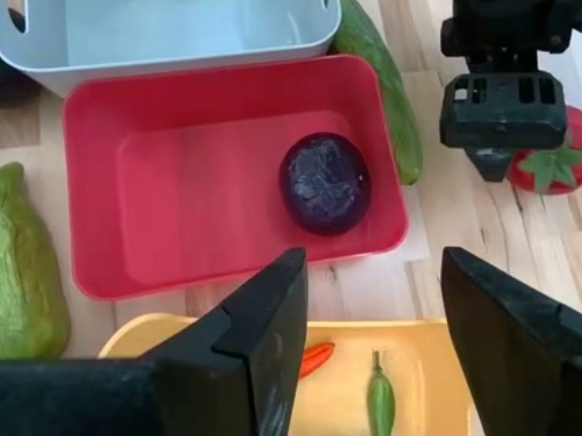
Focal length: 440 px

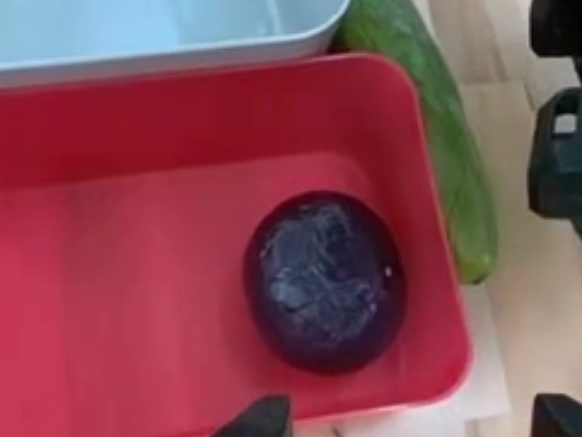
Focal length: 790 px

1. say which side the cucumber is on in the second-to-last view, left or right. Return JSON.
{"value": "right"}
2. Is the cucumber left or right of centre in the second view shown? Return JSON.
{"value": "right"}
